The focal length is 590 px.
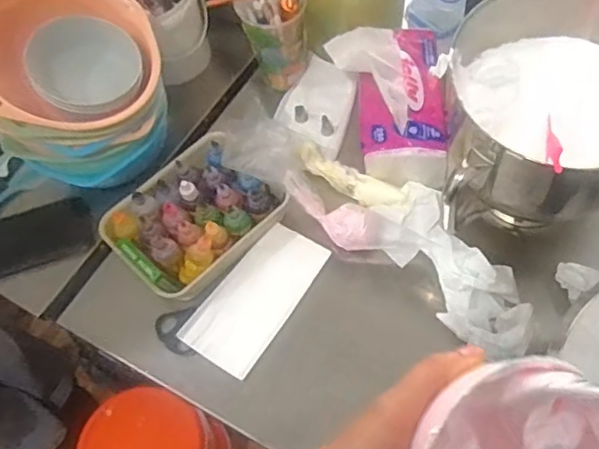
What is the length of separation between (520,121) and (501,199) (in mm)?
98

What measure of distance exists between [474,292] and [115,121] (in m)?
0.459

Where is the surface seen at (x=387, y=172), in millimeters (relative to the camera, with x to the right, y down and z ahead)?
(117, -64, 744)

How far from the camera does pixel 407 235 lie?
724 millimetres

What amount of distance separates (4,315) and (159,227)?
1.729 feet

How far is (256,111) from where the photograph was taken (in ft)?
2.623

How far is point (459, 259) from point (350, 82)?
12.09 inches

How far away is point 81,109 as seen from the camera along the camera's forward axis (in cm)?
70.3

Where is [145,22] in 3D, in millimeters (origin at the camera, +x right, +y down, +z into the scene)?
(-173, -234, 746)

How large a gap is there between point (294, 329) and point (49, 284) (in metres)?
0.308

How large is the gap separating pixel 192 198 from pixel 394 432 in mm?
494

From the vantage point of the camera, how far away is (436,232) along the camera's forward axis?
2.350 feet

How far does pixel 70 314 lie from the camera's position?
0.746 meters

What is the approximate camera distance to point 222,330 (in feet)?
2.331

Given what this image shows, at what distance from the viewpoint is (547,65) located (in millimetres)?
677

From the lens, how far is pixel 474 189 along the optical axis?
2.161ft

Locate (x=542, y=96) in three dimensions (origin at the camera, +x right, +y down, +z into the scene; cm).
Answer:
(28.8, -14.9, 67.0)

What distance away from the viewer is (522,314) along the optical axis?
25.51 inches
